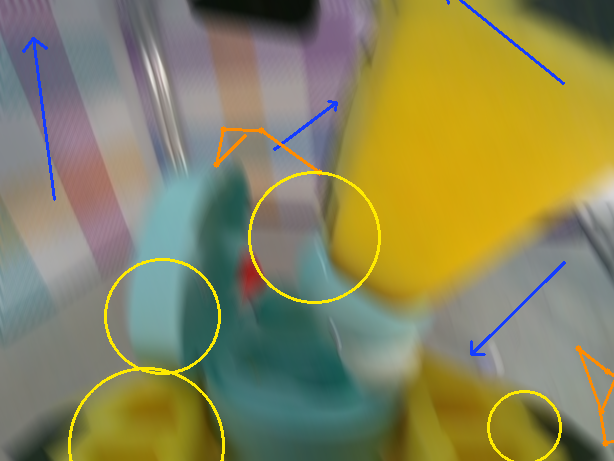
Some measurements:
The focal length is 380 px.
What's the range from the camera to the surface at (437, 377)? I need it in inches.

2.8 in

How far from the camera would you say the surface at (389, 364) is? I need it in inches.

2.3 in

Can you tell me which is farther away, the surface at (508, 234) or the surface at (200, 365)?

the surface at (200, 365)

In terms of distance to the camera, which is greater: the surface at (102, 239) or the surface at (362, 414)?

the surface at (102, 239)

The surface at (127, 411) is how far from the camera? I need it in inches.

2.5 in

